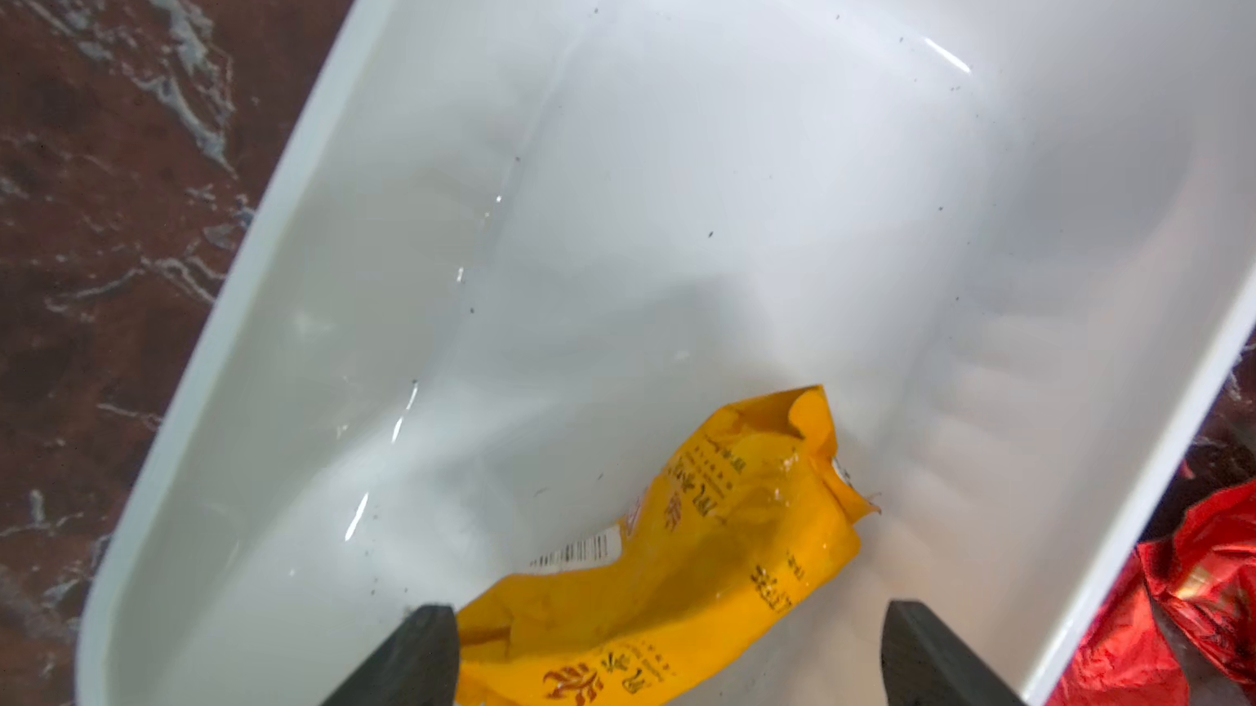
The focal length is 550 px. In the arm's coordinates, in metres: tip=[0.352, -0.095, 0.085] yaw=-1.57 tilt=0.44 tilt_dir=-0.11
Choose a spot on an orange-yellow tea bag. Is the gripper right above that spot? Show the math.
Orange-yellow tea bag: pixel (585, 646)
Where the gripper would land: (662, 555)
Offset right in the picture ≈ -0.017 m
Offset up in the picture ≈ -0.019 m
Picture right, in the arm's axes = (cos(yaw), sin(yaw)) = (cos(-1.57), sin(-1.57)) = (0.001, -1.000)
Picture up, in the arm's axes = (-sin(yaw), cos(yaw)) = (1.000, 0.001)
Move = offset right * picture right + offset up * picture up = -0.017 * (0.001, -1.000) + (-0.019) * (1.000, 0.001) = (-0.019, 0.017) m
Goal = tip + move = (0.352, -0.095) + (-0.019, 0.017) = (0.333, -0.078) m
Distance to move = sqrt((-0.019)^2 + 0.017^2) = 0.025 m
Lined up (within 0.02 m)? 0.025 >= 0.02, so no
